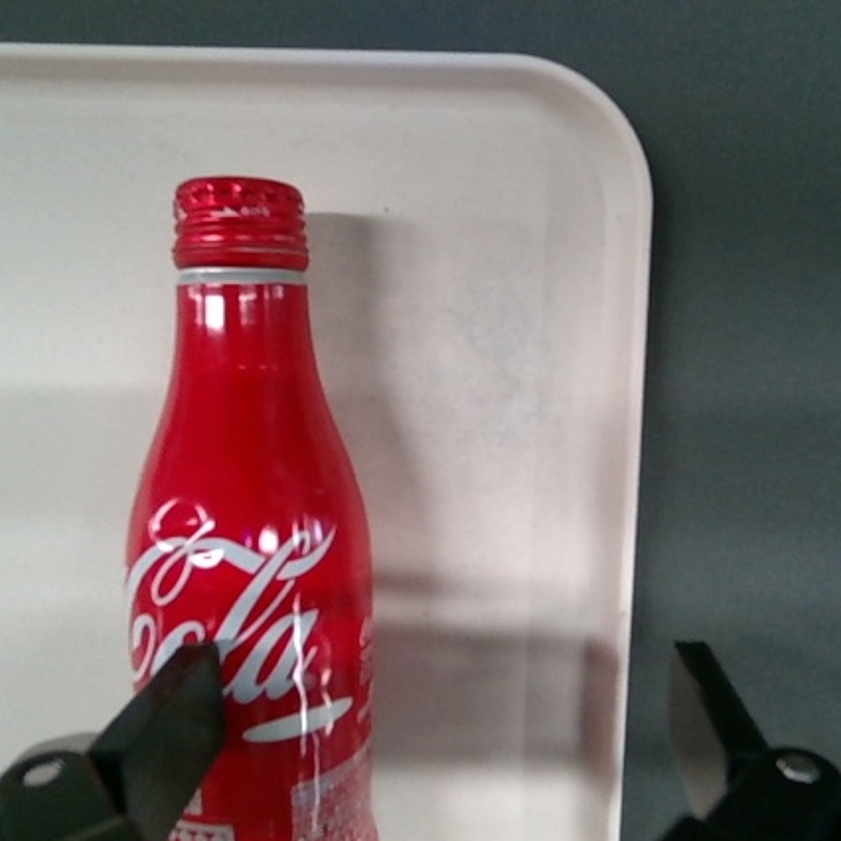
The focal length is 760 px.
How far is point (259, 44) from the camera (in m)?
0.188
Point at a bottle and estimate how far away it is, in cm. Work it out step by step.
Pixel: (249, 516)
Opposite edges: (131, 527), (366, 521)
Apparent size = sqrt((366 - 131)**2 + (527 - 521)**2) = 235 px
True size ~ 4.7 cm
Distance = focal length * true size / apparent size = 760 * 4.7 / 235 = 15.2 cm
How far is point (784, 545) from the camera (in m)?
0.194
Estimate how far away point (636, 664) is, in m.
0.197
